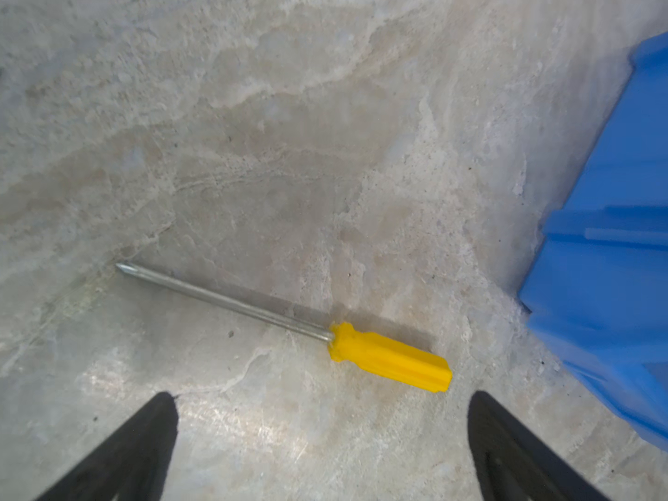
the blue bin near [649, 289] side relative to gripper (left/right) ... Right
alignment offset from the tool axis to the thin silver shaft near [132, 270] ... Left by 7.5 cm; up by 1.8 cm
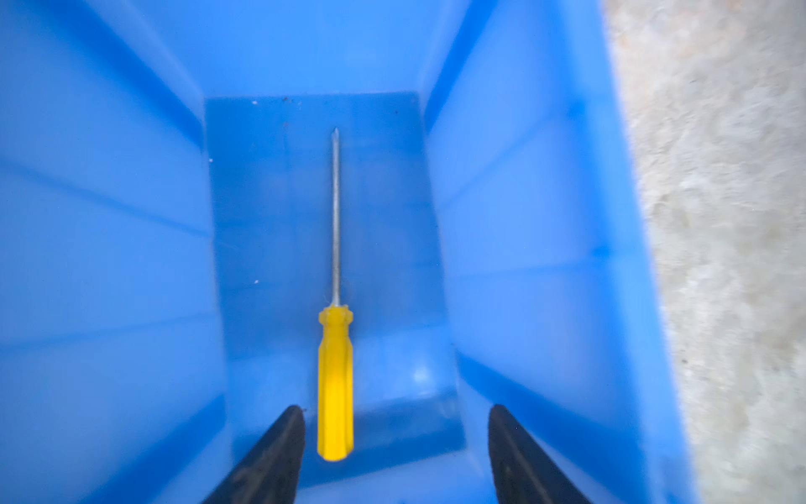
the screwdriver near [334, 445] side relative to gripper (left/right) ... Left
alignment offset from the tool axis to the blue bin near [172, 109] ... Left by 10.6 cm; up by 8.5 cm
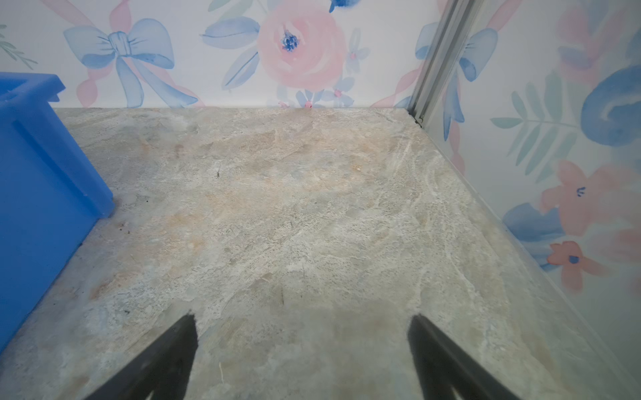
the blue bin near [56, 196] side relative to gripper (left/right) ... Left
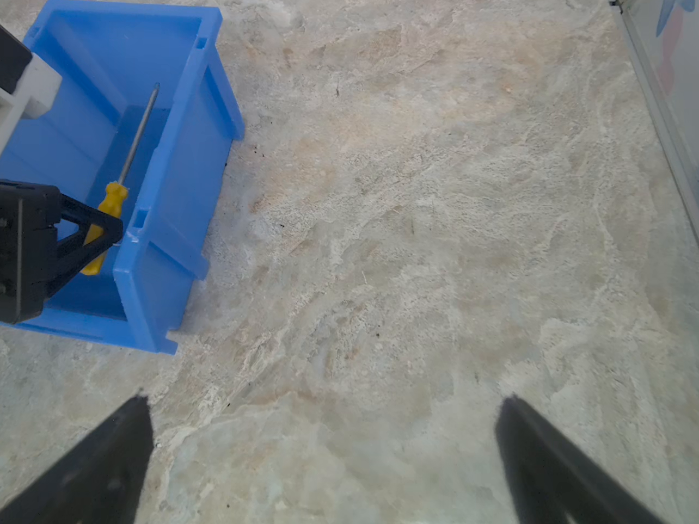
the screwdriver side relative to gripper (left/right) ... Left
